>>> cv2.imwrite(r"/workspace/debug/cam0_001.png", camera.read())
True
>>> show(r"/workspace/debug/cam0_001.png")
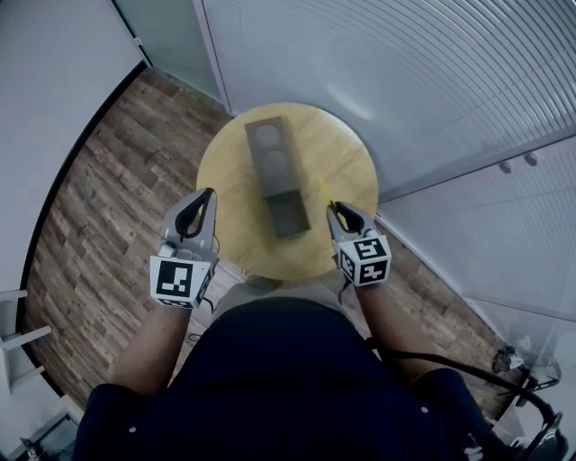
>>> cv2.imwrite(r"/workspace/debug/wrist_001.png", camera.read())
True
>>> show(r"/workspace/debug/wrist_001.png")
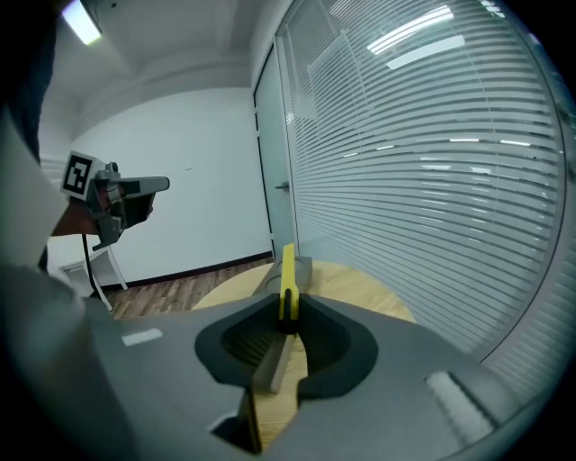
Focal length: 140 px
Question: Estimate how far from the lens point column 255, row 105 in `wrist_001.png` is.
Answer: Approximately 1.34 metres.

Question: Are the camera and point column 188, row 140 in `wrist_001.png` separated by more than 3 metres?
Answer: nope

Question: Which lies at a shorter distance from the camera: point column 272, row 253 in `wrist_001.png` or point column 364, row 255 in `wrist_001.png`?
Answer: Going with point column 364, row 255 in `wrist_001.png`.

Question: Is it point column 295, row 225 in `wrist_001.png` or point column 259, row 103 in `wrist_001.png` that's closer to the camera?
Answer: That would be point column 295, row 225 in `wrist_001.png`.

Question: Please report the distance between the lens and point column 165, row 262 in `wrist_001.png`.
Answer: It's roughly 1.49 metres from the lens.

